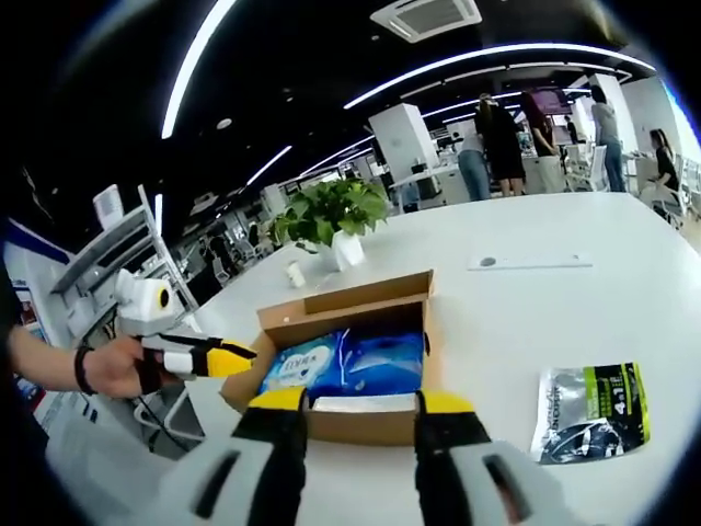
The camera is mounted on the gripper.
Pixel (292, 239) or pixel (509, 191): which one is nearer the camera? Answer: Pixel (292, 239).
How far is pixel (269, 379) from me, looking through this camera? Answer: ~344 millimetres.
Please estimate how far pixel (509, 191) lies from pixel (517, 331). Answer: ~2728 millimetres.
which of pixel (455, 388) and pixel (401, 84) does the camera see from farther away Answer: Pixel (401, 84).
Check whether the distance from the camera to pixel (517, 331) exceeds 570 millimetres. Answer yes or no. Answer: No.
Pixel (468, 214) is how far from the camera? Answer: ~801 millimetres.
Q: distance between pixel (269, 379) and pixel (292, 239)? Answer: ~468 millimetres.
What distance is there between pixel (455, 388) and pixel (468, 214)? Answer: ~743 millimetres.
